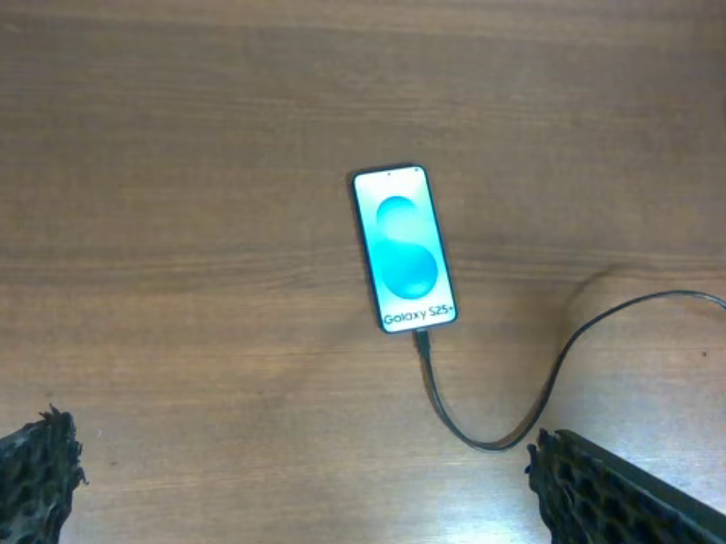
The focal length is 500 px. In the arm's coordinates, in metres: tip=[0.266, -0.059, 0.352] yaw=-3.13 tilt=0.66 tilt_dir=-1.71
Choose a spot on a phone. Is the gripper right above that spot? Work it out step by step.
Phone: at (391, 190)
Where the gripper would land: (265, 391)
Error right in the picture: about 0.119 m
Error up in the picture: about 0.194 m
Picture right, in the arm's axes = (cos(yaw), sin(yaw)) = (cos(-3.13), sin(-3.13)) = (-1.000, -0.012)
Picture up, in the arm's axes = (-sin(yaw), cos(yaw)) = (0.012, -1.000)
Move = error right * picture right + error up * picture up = 0.119 * (-1.000, -0.012) + 0.194 * (0.012, -1.000) = (-0.117, -0.195) m
Target = tip + move = (0.266, -0.059) + (-0.117, -0.195) = (0.149, -0.254) m
Length of the move = sqrt((-0.117)^2 + (-0.195)^2) = 0.227 m
Lined up (within 0.02 m)? 0.227 >= 0.02, so no
